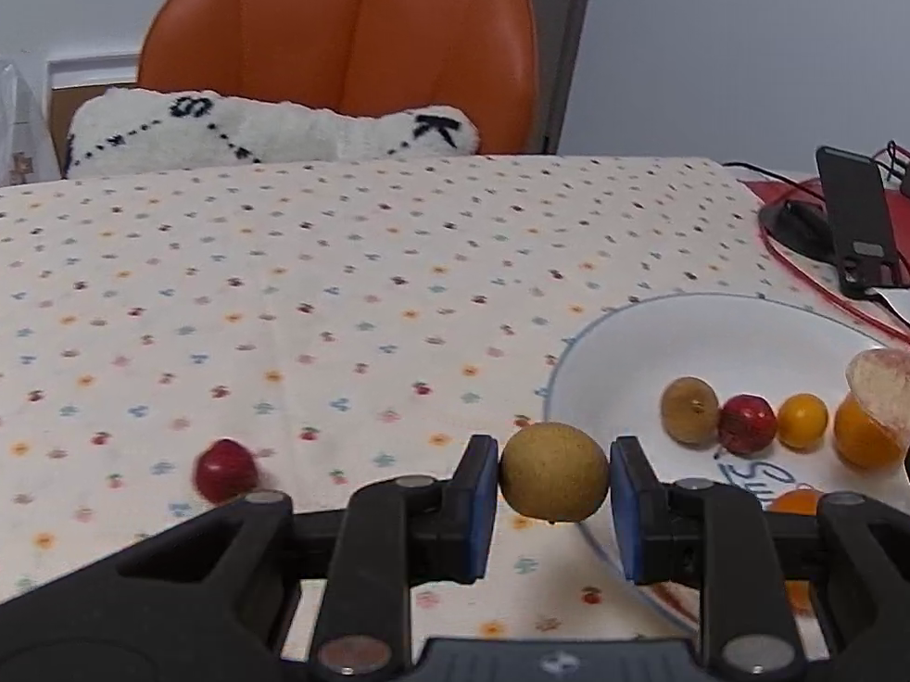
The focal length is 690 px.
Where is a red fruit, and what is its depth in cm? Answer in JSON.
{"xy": [748, 422], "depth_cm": 27.2}
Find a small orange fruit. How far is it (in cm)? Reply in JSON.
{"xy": [803, 419], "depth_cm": 28.3}
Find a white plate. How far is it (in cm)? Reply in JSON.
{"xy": [612, 338], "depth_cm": 28.9}
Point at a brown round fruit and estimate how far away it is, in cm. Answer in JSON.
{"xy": [553, 473], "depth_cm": 14.4}
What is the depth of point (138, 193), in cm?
38.9
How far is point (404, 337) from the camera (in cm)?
31.9
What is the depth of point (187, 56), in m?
0.676
